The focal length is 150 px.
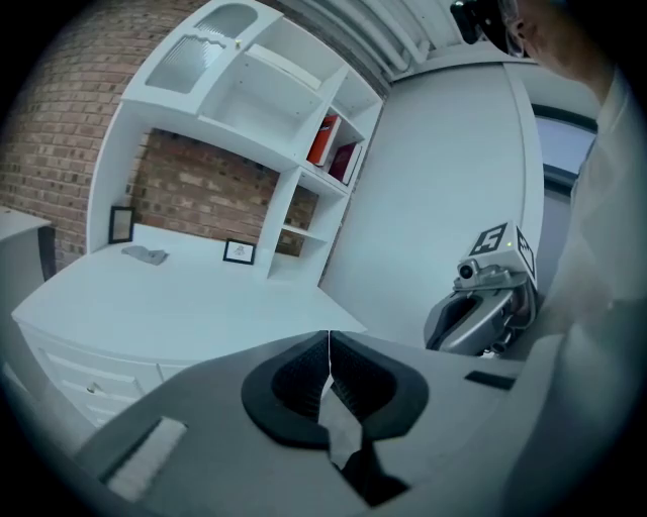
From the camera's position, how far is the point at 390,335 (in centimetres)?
77.7

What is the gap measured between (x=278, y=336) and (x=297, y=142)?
0.76 meters

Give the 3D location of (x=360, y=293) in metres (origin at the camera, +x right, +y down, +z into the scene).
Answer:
(0.222, 0.234, 0.980)

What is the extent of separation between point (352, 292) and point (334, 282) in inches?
7.48

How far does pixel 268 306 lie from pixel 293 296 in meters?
0.14

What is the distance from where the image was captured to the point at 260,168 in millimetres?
712

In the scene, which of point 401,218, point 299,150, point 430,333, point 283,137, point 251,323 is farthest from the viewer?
point 401,218

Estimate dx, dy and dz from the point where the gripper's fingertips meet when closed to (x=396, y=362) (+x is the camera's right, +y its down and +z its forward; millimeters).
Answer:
(25, -5, -50)

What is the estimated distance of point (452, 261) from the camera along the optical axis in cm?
61.3

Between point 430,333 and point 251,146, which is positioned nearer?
point 430,333

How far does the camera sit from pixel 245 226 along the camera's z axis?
0.78 metres

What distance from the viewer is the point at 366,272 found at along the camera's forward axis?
3.198ft

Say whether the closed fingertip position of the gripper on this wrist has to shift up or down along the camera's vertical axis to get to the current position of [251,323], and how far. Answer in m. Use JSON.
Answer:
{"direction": "down", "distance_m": 0.122}

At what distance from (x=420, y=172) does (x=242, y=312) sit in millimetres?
1130

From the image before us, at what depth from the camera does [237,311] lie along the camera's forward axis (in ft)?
1.26

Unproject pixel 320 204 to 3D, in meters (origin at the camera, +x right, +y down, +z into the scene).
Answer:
(-0.034, -0.316, 0.872)

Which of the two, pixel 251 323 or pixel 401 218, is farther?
pixel 401 218

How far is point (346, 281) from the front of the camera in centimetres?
108.5

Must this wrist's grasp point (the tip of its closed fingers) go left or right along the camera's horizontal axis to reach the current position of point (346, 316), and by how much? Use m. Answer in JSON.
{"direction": "right", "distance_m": 0.072}

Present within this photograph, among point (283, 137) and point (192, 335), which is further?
point (283, 137)

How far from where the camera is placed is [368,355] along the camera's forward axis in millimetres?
68

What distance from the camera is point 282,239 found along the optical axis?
0.94 meters

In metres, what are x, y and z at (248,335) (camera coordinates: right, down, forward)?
(-0.189, 0.188, 0.322)

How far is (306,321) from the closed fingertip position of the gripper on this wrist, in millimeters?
401

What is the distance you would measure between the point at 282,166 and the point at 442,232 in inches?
32.84

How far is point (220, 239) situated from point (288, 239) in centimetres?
40.1

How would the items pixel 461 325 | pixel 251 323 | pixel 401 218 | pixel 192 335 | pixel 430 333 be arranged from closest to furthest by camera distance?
1. pixel 461 325
2. pixel 430 333
3. pixel 192 335
4. pixel 251 323
5. pixel 401 218
